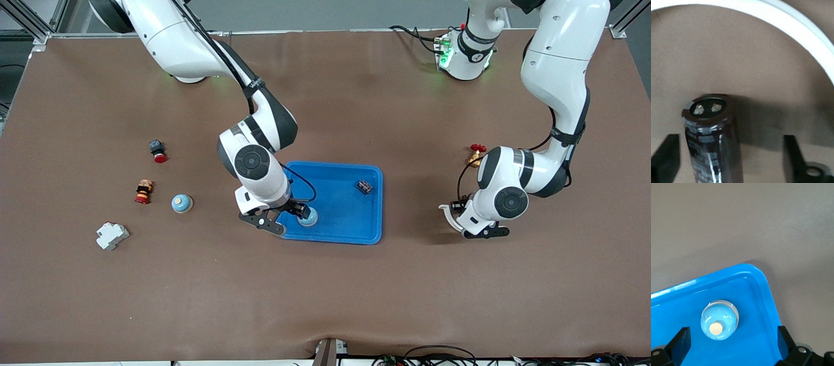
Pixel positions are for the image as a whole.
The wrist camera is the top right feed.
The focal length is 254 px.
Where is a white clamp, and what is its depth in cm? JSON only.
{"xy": [731, 4], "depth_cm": 10.7}
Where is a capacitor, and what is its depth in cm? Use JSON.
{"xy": [712, 146], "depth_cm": 13.5}
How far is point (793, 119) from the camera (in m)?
0.154
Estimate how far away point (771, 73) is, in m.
0.144
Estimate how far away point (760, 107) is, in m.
0.155
